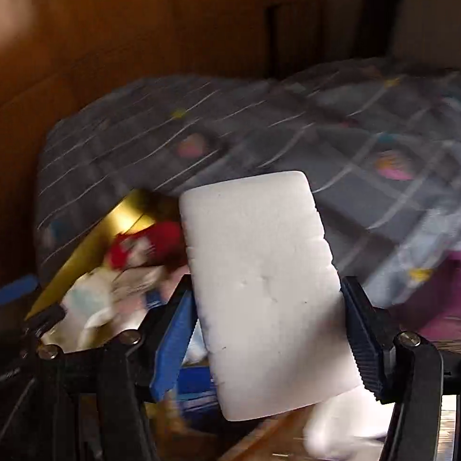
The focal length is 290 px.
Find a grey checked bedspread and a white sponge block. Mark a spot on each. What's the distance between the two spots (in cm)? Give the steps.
Grey checked bedspread: pixel (419, 165), depth ≈ 45.0 cm
White sponge block: pixel (269, 297), depth ≈ 10.3 cm
Offset in the image plane ≈ 27.8 cm
Depth offset = 45.0 - 10.3 = 34.7 cm
Straight-line distance = sqrt(offset in the image plane^2 + depth offset^2) = sqrt(27.8^2 + 34.7^2) = 44.5 cm
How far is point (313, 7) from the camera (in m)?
1.137
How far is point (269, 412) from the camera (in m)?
0.088
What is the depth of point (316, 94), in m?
0.609
